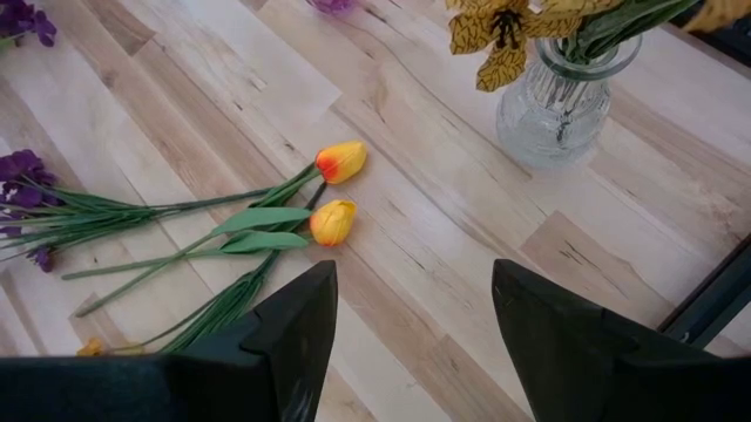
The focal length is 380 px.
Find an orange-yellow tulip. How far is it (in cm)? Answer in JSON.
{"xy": [332, 218], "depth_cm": 30.4}
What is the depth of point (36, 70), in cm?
46.2
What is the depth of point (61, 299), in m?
0.38
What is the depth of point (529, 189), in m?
0.31
